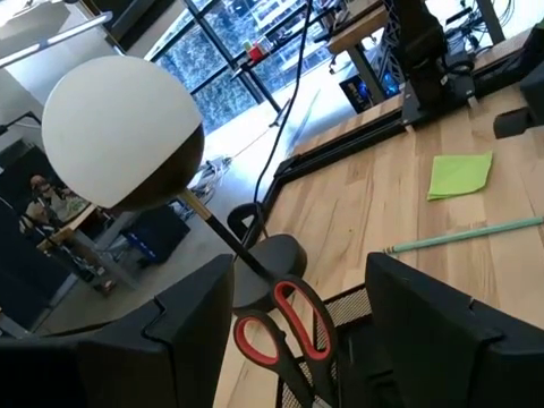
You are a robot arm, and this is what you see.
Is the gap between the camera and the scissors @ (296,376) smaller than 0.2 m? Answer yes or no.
no
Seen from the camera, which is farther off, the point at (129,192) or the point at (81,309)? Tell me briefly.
The farther one is the point at (81,309).
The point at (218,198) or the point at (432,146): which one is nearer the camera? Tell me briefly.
The point at (432,146) is in front.
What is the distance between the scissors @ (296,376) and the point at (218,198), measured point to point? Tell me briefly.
Just about 3.3 m.
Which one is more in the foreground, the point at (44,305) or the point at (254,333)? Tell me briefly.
Closer: the point at (254,333)
